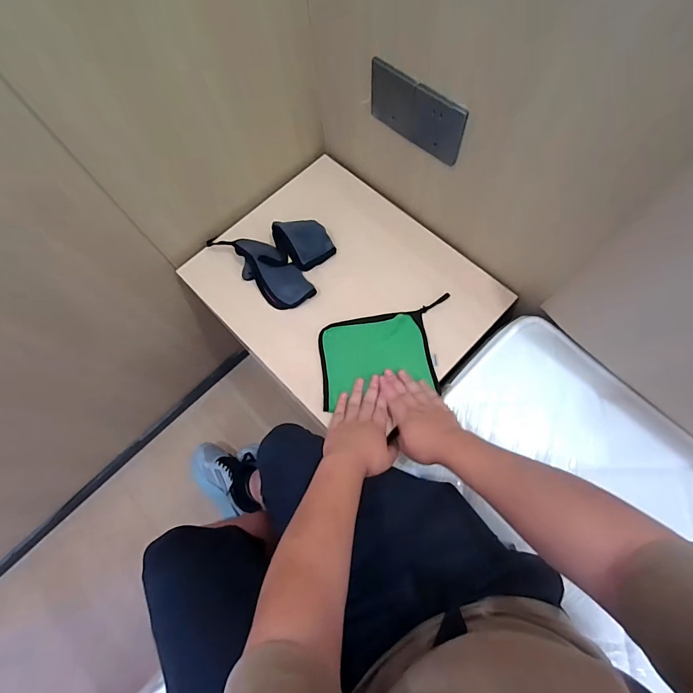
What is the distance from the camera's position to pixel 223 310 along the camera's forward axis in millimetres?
667

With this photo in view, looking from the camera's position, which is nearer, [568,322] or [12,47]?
[12,47]

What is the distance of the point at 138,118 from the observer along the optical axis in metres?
0.513

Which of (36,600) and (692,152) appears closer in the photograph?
(692,152)

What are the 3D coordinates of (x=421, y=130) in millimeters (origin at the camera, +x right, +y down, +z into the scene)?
(113, -325, 553)

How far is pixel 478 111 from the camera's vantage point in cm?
46.5

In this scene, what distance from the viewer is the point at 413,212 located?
718mm

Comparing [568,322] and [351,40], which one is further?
[568,322]

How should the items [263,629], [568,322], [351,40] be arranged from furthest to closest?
[568,322]
[351,40]
[263,629]

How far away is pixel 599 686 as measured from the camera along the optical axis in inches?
8.64

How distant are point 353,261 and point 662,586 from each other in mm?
582

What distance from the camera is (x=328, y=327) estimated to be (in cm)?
64.3

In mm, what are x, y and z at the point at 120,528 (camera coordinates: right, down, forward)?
(-630, 507, 1024)

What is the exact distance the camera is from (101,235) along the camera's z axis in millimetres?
593

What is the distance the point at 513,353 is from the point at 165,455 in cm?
101.0

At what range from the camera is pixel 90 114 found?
466 millimetres

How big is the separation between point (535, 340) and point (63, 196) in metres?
0.739

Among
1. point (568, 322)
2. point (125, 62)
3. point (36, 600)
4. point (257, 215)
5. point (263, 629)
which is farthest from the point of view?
point (36, 600)

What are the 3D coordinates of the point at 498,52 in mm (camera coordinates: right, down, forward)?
(166, -321, 402)

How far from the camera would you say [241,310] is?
664mm

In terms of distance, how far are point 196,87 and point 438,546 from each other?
2.317 feet

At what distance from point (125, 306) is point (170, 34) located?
492 mm

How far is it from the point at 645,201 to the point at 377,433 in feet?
1.403
